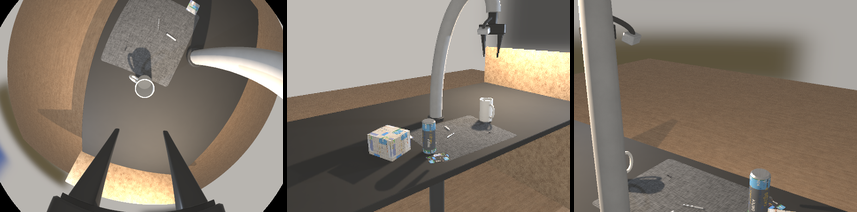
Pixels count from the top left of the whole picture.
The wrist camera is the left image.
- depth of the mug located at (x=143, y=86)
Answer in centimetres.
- It's roughly 44.1 centimetres from the lens.
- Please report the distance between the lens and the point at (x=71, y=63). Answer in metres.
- About 1.085 metres from the camera.
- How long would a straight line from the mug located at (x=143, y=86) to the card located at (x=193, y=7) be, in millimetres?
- Around 483 millimetres, point to point.
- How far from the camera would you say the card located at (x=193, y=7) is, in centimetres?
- Roughly 26.7 centimetres from the viewpoint.
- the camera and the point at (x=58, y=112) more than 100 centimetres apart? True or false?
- true
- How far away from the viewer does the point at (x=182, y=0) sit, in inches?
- Roughly 10.1 inches from the viewpoint.
